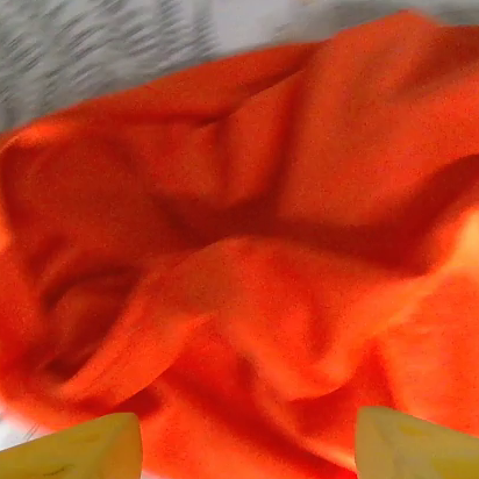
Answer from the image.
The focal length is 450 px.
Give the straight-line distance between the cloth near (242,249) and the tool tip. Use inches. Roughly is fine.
4 in.
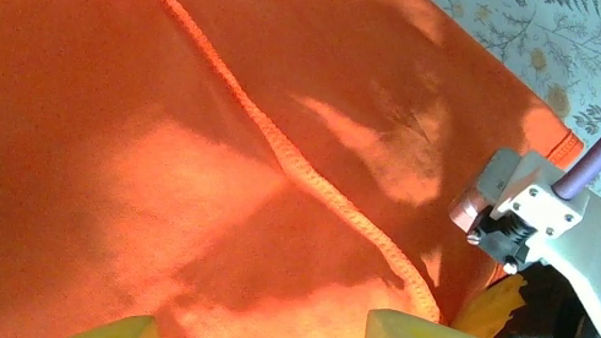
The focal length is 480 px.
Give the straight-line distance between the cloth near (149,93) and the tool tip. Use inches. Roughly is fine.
5 in.
